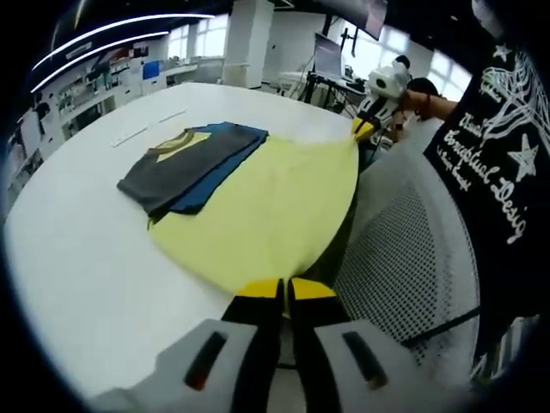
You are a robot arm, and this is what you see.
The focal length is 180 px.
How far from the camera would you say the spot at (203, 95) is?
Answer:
0.687 m
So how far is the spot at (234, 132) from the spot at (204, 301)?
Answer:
0.380 m
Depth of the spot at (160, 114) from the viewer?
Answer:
0.508 m
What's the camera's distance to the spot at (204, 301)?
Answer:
0.164 m
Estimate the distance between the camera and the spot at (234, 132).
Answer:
0.416 m
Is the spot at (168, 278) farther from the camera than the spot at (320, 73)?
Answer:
no
